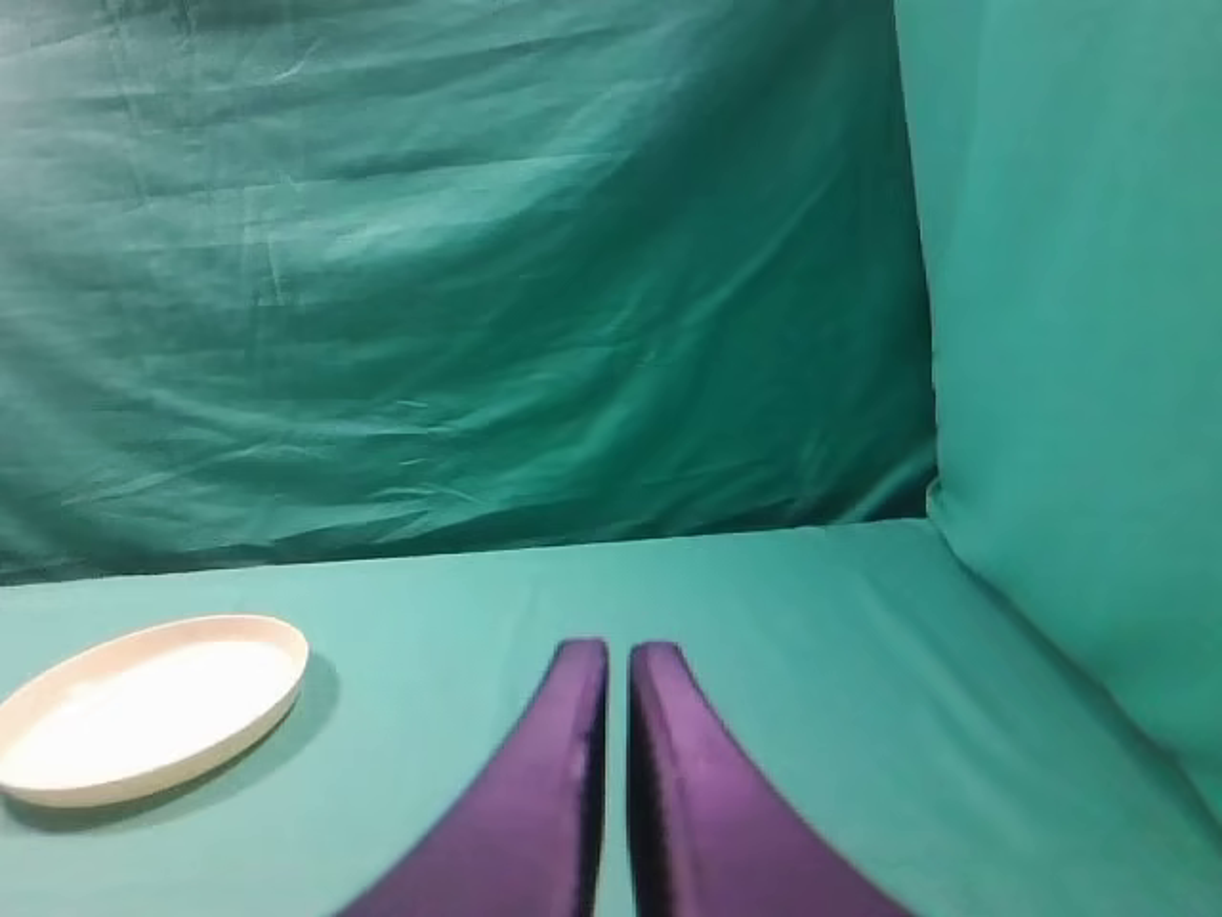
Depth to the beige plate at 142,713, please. 58.9 cm
